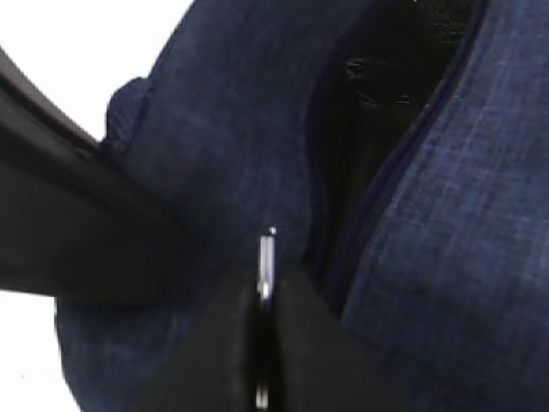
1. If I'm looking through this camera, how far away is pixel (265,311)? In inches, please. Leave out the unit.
4.1
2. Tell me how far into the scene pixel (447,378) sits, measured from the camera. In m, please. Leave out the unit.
0.120
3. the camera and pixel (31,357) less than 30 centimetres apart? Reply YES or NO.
NO
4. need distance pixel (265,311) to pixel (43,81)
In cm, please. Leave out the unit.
41.0
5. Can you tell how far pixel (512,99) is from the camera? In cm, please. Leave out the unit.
13.4
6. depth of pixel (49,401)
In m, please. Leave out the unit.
0.356
